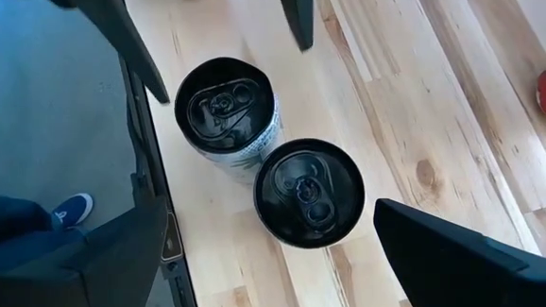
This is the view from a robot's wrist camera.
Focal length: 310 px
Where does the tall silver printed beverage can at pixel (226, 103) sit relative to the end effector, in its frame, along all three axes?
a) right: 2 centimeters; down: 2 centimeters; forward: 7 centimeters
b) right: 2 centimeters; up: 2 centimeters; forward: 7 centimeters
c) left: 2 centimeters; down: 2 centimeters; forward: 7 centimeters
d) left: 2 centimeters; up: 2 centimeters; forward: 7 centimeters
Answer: d) left: 2 centimeters; up: 2 centimeters; forward: 7 centimeters
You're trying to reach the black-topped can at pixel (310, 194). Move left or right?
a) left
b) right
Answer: b) right
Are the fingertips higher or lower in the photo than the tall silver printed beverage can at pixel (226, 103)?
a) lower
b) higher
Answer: a) lower
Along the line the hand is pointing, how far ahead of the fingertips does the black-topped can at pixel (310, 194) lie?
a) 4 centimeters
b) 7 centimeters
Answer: a) 4 centimeters
